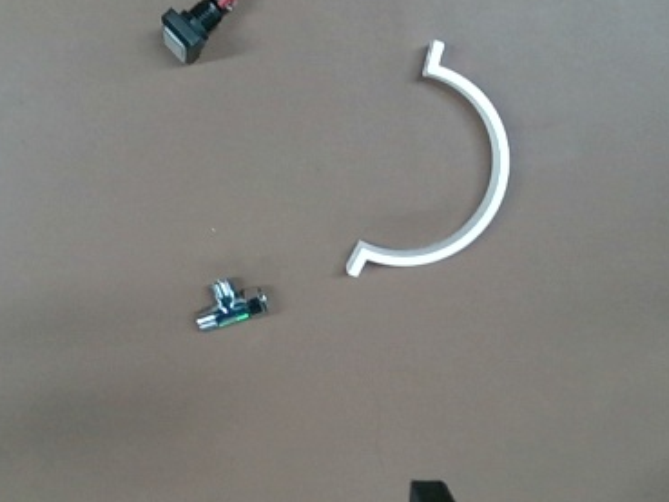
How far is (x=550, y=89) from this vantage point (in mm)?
573

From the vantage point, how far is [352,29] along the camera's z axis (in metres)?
0.56

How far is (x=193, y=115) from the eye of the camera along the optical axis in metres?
0.56

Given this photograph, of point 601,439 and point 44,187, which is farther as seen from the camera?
point 601,439

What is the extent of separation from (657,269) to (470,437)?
0.673 feet

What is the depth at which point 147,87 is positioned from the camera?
0.55 m

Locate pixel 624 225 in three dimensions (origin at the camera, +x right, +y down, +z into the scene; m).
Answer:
(0.231, -0.021, 0.593)

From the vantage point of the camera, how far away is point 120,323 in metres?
0.58

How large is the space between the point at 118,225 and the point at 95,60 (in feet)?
0.45

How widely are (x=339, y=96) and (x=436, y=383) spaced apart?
251 mm

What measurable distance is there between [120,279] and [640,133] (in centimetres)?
43.7

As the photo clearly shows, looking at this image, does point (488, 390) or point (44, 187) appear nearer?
point (44, 187)

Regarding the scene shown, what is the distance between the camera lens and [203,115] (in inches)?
22.04

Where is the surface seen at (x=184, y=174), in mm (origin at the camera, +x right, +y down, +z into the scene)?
(-124, -63, 567)

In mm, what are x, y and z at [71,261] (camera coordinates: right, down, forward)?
(-222, 9, 573)

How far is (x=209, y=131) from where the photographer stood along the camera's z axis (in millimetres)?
562

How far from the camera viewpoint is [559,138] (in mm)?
579

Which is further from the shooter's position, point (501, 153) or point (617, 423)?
point (617, 423)

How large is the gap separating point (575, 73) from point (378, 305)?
241 millimetres

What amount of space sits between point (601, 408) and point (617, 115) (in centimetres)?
24.2

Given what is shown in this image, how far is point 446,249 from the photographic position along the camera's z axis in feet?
1.88
